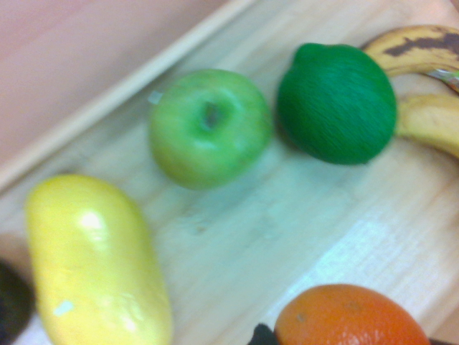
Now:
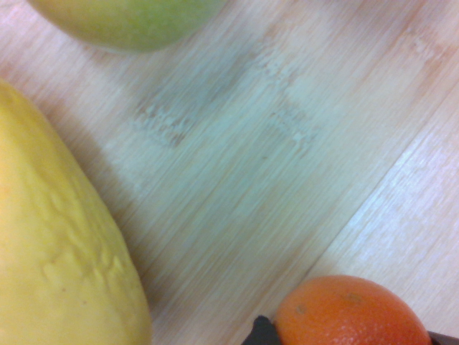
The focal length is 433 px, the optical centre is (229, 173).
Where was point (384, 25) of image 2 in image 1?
[326, 180]
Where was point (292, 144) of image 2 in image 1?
[266, 242]
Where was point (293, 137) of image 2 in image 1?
[267, 237]
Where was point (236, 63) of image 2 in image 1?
[241, 191]
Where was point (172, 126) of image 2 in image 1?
[199, 222]
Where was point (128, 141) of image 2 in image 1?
[174, 227]
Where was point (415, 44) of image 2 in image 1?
[342, 193]
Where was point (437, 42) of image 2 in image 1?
[354, 193]
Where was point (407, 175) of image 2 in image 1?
[328, 268]
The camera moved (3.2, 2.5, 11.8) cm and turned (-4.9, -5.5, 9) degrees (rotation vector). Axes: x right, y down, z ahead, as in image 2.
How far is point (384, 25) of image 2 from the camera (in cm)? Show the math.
In image 1: (326, 180)
Lens distortion: small
Without the rotation = (326, 180) rotated by (4.9, 5.5, -9) degrees = (368, 124)
Shift in y = 124 - 25 = 99 px
Pixels from centre = 124 - 173 = -49 px
Depth = (focal length * move down - pixels from centre * move ahead) / shift = (433 * 2.5 - (-49) * 11.8) / 99 = (1082.5 - (-578.2)) / 99 = 1660.7 / 99 = 16.8 cm
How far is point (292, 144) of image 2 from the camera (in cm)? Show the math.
In image 1: (266, 242)
Lens distortion: small
Without the rotation = (266, 242) rotated by (4.9, 5.5, -9) degrees = (315, 195)
Shift in y = 195 - 144 = 51 px
Pixels from centre = 195 - 173 = 22 px
Depth = (focal length * move down - pixels from centre * move ahead) / shift = (433 * 2.5 - 22 * 11.8) / 51 = (1082.5 - 259.6) / 51 = 822.9 / 51 = 16.1 cm
